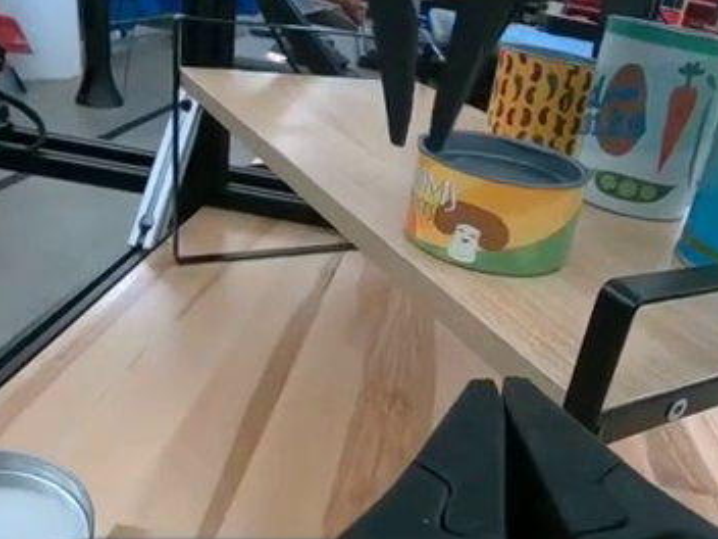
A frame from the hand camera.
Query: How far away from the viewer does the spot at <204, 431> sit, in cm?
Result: 36.0 cm
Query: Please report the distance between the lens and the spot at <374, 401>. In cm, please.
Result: 40.2 cm
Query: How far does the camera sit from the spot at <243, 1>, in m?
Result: 0.587 m
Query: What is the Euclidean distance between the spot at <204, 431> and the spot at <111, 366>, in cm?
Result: 8.3 cm
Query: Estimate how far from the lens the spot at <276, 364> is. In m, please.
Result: 0.426 m
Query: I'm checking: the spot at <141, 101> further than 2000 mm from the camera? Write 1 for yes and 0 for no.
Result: 1
